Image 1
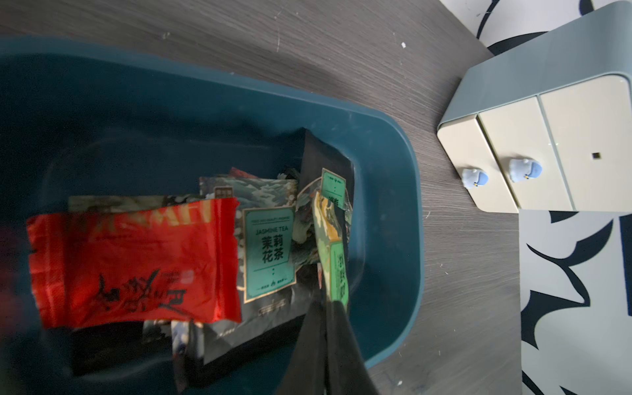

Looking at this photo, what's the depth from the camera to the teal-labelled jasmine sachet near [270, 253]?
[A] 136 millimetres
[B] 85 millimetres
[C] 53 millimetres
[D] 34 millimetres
[A]
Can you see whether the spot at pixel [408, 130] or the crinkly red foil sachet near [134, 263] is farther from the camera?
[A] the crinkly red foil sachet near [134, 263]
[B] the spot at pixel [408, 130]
[B]
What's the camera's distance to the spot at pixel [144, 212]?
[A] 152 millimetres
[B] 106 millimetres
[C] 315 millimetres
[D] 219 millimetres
[B]
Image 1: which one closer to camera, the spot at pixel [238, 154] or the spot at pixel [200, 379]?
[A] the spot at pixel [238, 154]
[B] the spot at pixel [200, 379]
[B]
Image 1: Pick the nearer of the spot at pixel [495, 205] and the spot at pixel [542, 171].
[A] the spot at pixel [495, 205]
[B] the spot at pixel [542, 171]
[B]
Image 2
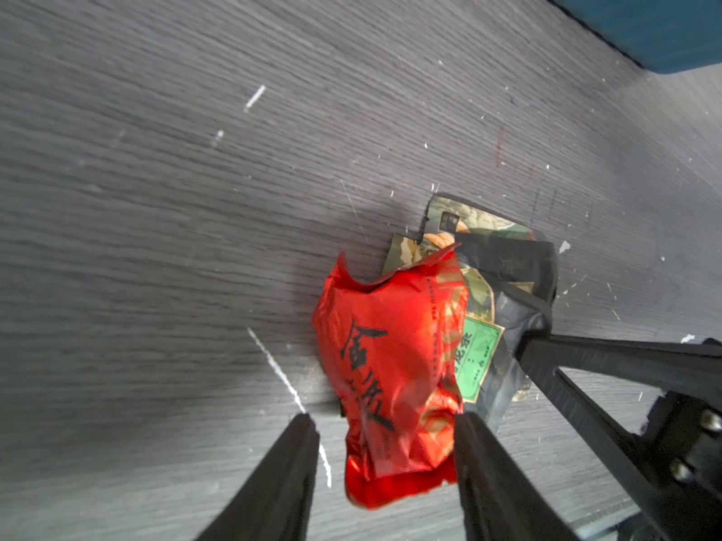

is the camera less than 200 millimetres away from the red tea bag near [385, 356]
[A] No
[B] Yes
[B]
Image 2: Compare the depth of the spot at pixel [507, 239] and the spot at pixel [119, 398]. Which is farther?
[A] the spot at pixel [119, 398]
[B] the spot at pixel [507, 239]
[B]
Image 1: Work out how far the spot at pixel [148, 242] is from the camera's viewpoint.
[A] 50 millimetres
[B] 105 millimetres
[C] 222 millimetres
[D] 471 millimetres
[B]
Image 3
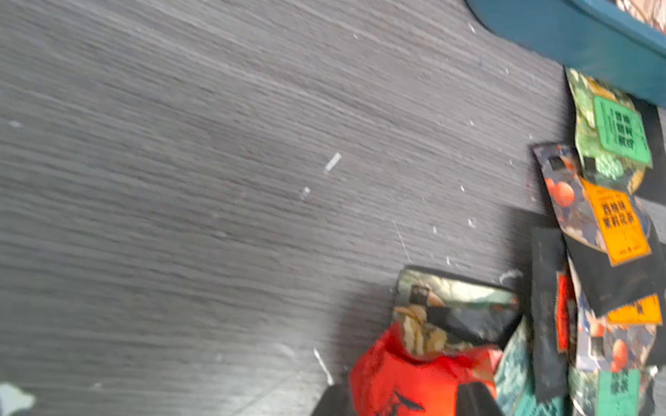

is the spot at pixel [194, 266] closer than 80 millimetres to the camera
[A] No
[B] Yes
[A]
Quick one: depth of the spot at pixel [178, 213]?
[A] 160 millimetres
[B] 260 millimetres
[A]
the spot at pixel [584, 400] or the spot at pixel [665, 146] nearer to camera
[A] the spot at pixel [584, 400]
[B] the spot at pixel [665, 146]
[A]
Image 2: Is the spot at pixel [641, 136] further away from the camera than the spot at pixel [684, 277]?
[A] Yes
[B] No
[B]
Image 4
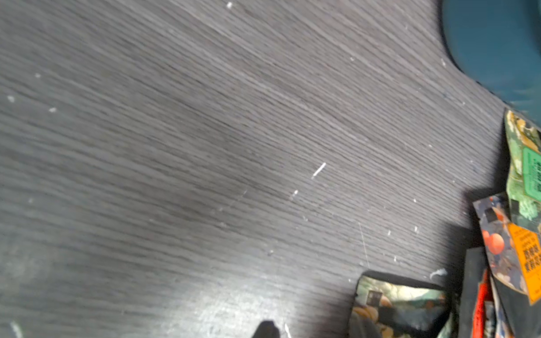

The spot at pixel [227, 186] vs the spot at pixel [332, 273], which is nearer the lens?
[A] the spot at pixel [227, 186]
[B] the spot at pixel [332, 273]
[A]
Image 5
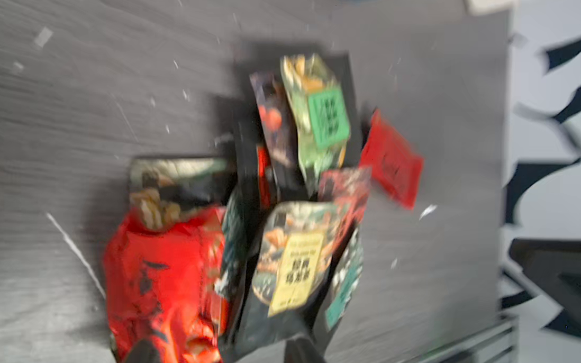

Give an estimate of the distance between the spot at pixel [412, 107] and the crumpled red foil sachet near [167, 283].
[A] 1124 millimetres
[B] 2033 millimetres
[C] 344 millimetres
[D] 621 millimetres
[C]
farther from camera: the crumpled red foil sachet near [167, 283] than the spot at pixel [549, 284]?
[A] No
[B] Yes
[A]
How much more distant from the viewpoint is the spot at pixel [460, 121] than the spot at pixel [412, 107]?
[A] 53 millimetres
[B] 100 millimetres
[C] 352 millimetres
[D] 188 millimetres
[B]
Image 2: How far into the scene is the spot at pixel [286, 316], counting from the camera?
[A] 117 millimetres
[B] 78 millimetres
[A]
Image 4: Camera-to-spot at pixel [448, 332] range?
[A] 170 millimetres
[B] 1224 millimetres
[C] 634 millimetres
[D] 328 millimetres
[A]
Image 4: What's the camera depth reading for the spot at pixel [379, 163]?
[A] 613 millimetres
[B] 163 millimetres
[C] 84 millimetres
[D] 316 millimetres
[B]
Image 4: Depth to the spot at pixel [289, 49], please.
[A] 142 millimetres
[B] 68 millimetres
[A]
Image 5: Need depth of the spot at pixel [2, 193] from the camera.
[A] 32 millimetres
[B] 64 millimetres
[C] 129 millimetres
[C]
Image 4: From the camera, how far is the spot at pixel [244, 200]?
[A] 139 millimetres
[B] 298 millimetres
[A]
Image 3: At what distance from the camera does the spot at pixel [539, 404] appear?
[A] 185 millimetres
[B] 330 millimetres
[A]
